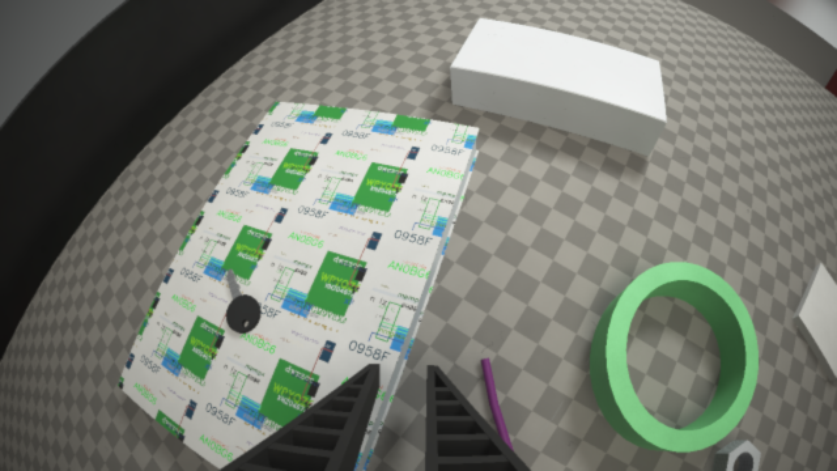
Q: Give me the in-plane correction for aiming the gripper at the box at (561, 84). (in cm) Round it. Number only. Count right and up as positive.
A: (10, 16)
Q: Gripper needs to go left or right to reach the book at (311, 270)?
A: left
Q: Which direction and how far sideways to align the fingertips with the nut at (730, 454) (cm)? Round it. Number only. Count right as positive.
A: 17
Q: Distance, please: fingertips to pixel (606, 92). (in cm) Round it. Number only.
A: 21
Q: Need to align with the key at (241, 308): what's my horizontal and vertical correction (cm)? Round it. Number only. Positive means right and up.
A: (-9, 2)
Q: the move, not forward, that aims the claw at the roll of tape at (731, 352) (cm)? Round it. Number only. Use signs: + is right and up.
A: (18, 0)
